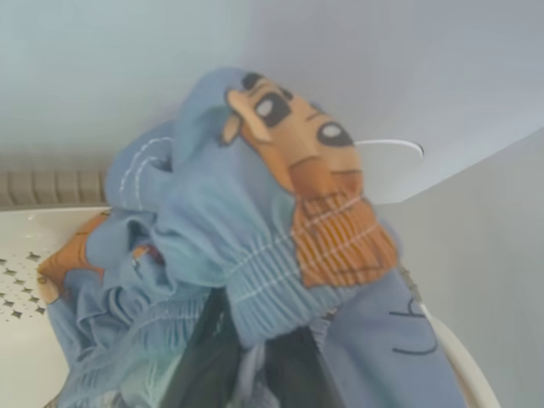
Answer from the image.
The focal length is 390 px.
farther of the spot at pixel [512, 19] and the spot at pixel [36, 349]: spot at pixel [36, 349]
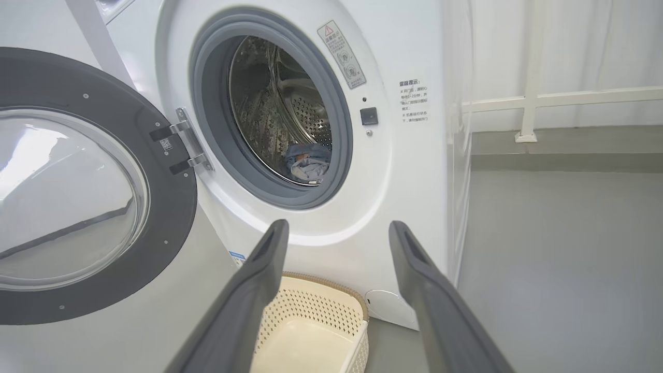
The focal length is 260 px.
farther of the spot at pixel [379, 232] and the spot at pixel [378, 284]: spot at pixel [378, 284]
